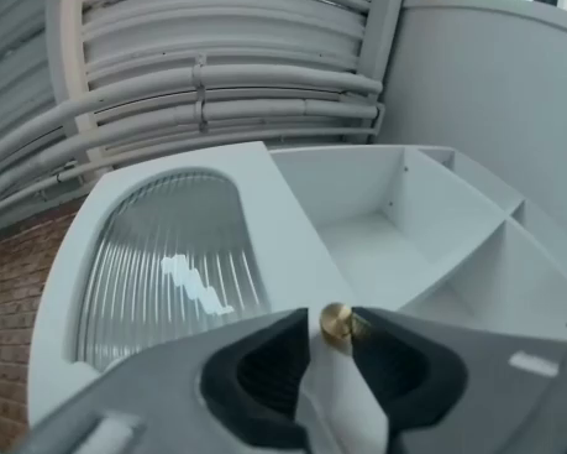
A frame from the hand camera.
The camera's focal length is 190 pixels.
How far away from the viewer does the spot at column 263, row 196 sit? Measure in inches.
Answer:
Approximately 8.3 in
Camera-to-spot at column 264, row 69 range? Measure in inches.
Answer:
Approximately 27.0 in
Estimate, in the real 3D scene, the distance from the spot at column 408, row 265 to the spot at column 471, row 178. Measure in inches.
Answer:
Approximately 17.0 in
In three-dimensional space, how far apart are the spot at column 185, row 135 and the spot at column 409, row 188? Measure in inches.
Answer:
Approximately 38.7 in
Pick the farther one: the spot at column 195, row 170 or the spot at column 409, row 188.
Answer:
The spot at column 409, row 188
